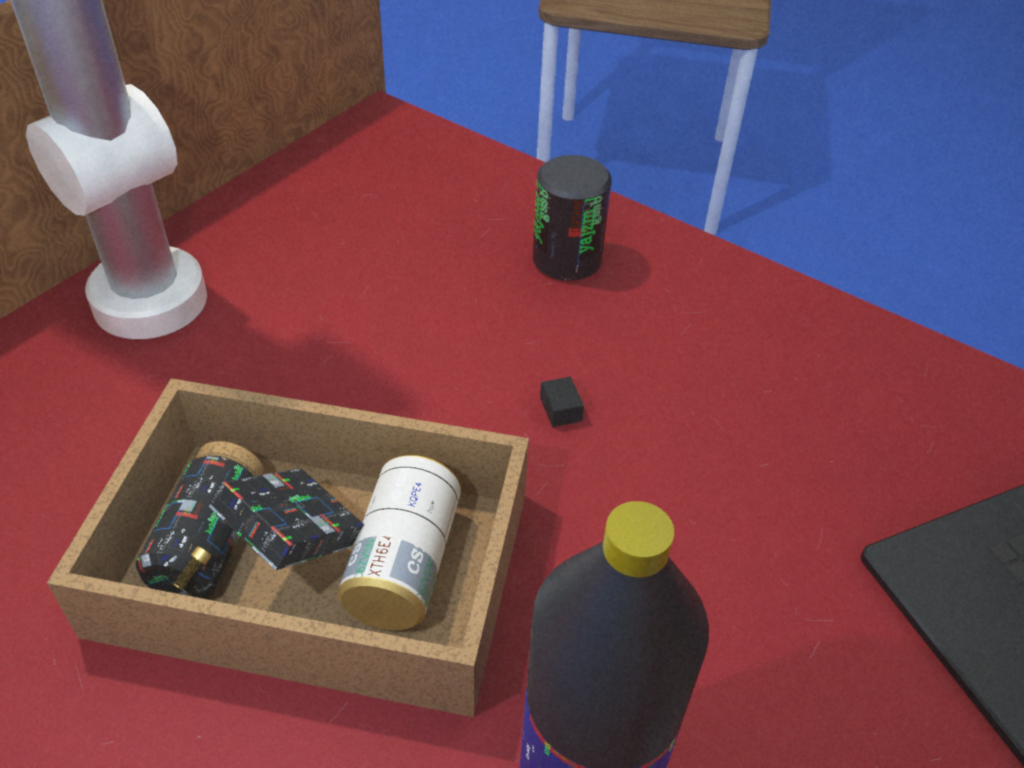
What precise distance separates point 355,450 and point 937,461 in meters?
0.510

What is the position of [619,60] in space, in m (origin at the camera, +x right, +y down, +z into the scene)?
(0.291, -0.877, 2.681)

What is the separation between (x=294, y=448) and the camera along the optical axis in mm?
833

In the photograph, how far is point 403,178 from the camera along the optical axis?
114.9 cm

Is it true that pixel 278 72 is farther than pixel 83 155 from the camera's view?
Yes

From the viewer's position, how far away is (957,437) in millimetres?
896

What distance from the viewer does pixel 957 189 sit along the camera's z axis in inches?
90.84

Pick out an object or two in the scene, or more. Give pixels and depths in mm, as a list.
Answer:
- box (286, 517): 692 mm
- can (570, 217): 968 mm

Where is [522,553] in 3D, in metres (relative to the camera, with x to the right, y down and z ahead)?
(0.008, 0.136, 0.796)

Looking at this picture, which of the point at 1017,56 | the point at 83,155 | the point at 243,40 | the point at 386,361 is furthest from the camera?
the point at 1017,56

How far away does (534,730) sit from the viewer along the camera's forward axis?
54.0cm

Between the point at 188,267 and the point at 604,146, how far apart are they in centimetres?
158.2

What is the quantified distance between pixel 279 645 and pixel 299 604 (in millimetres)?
77

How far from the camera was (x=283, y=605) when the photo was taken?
29.66 inches

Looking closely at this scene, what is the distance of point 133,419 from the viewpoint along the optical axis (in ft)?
2.894

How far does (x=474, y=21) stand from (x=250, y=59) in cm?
186.8

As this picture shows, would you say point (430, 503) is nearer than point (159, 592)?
No

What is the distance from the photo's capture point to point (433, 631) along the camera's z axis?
74.2cm
